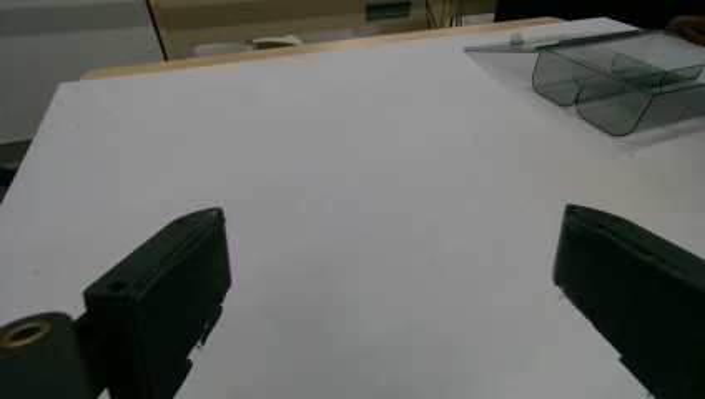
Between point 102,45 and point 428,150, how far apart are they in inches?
53.38

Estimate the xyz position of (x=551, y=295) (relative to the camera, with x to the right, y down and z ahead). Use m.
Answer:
(0.107, 0.052, 0.194)

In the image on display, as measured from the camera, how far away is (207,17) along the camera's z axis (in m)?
1.295

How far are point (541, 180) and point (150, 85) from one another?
394 millimetres

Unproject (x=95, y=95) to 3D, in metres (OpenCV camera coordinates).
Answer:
(-0.266, -0.108, 0.370)

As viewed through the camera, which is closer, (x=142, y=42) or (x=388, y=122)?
(x=388, y=122)

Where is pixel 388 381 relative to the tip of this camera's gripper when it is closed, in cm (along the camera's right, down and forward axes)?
(0.6, 7.3, 4.6)

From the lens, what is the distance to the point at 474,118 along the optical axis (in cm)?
34.0

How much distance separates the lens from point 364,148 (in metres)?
0.300

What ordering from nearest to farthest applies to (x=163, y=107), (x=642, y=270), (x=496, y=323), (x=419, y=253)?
(x=642, y=270)
(x=496, y=323)
(x=419, y=253)
(x=163, y=107)

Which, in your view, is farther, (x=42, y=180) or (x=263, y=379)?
(x=42, y=180)

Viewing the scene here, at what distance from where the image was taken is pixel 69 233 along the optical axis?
0.225 m

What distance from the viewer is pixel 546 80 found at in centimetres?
36.7

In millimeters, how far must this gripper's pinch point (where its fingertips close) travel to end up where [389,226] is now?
120

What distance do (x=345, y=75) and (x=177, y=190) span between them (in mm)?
237

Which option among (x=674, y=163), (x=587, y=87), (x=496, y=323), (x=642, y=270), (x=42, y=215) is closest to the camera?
(x=642, y=270)

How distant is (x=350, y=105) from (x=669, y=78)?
1.096 ft

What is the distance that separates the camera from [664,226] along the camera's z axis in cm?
23.4

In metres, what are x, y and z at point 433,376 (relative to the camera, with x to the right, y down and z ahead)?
(0.036, 0.079, 0.162)

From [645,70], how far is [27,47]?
1.563 metres

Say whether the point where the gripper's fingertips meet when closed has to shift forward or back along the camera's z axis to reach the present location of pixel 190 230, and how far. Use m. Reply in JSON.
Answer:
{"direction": "back", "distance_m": 0.036}

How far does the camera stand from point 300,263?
209 millimetres

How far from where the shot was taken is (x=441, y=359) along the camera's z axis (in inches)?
6.58

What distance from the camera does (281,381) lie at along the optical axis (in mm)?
159

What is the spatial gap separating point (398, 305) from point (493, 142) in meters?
0.186

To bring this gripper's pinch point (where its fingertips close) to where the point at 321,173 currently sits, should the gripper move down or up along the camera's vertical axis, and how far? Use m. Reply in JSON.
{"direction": "up", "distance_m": 0.027}

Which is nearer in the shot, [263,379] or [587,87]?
[263,379]
